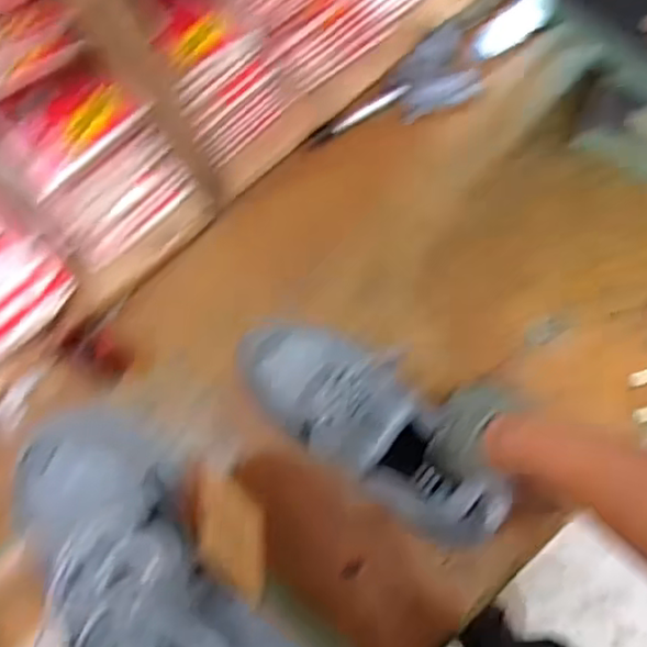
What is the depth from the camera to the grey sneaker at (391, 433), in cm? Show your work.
Edges: (246, 334), (504, 522)
Physical size across the line of sight ~ 29.4 cm
Apparent size = sqrt((504 - 246)**2 + (522 - 334)**2) = 319 px
Focal length ~ 710 px
Depth = focal length * physical size / apparent size = 710 * 29.4 / 319 = 65.4 cm
